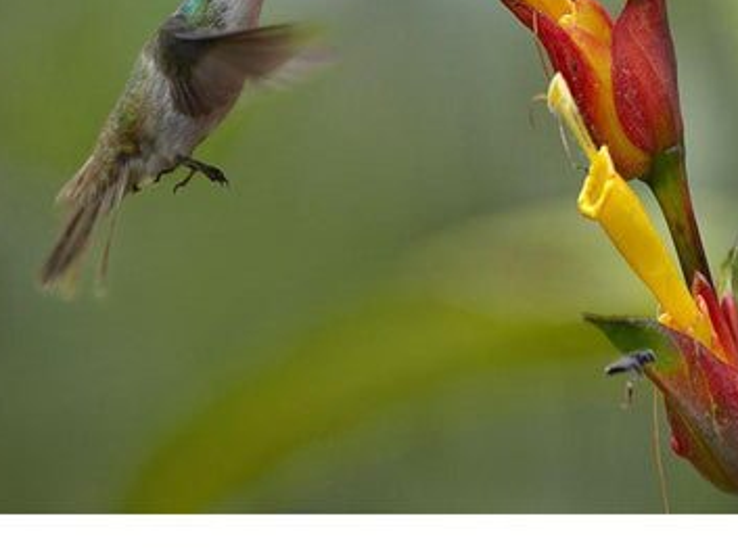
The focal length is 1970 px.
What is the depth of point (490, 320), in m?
0.44
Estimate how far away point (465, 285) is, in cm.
45.8
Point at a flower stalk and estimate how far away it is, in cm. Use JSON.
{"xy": [621, 95], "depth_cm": 30.2}
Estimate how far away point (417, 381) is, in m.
0.43
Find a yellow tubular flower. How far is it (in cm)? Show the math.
Location: (632, 228)
Edges: (550, 84), (722, 358)
Apparent span = sqrt((722 - 550)**2 + (358 - 84)**2) = 324 px
Actual span ~ 5.1 cm
Depth = focal length * actual span / apparent span = 1970 * 5.1 / 324 = 31.0 cm
